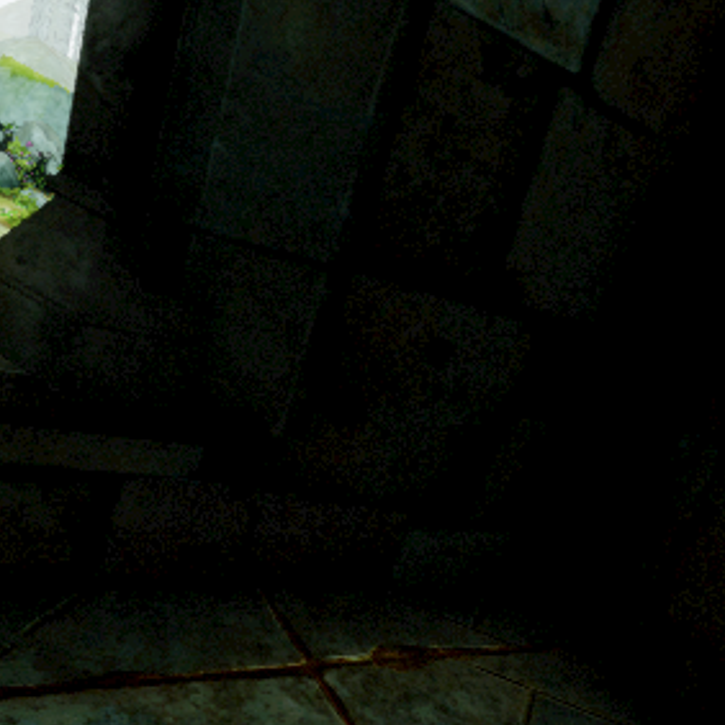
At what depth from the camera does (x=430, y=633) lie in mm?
1651

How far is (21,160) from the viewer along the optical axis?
2729 centimetres

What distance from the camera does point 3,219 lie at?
71.9 feet

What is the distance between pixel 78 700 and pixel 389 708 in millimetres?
492

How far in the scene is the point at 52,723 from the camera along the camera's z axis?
115 cm

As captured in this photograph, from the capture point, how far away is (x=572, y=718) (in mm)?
1486

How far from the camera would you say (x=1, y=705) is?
3.82 feet

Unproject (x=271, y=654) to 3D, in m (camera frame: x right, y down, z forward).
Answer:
(-0.16, 0.52, 1.44)

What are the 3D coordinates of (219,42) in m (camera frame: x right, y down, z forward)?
(-0.17, -0.40, 1.27)

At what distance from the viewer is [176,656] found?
4.47 feet

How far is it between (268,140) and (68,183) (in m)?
0.29

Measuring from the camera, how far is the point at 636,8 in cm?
153

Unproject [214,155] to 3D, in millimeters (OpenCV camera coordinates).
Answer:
(-192, -271, 1313)

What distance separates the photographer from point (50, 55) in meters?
74.2
